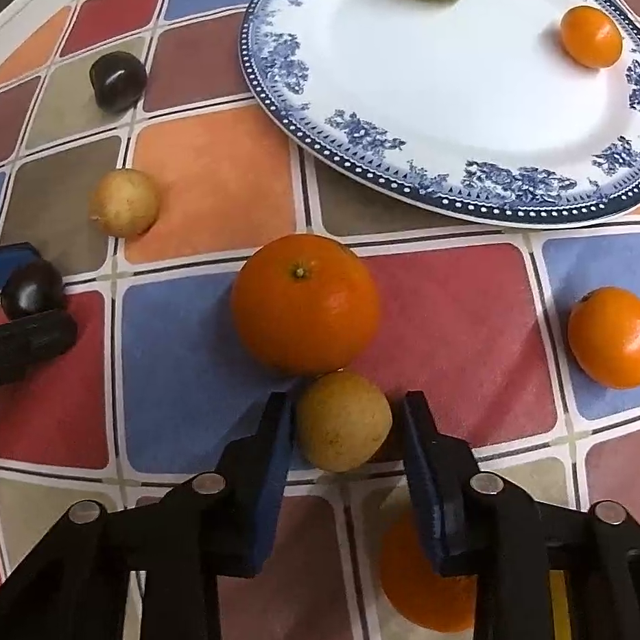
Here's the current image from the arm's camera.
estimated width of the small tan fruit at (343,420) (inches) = 1.0
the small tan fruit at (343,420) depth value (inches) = 4.0
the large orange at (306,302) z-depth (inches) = 4.1
